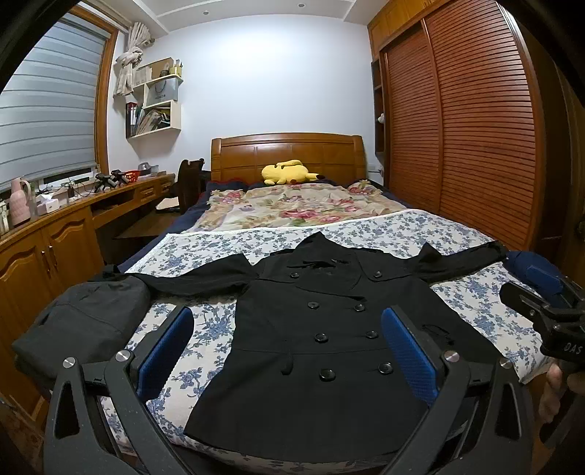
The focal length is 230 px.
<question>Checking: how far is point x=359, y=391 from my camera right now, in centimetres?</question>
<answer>The camera is 24 centimetres from point x=359, y=391.</answer>
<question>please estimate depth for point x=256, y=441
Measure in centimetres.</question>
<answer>18 centimetres, roughly.</answer>
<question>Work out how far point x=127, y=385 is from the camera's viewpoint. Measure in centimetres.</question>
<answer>That's 5 centimetres.</answer>
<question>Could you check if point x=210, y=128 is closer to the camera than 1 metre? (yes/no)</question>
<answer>no</answer>
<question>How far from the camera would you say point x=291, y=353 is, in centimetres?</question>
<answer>Around 33 centimetres.</answer>
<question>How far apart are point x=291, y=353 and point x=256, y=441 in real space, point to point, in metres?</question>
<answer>0.16 metres</answer>
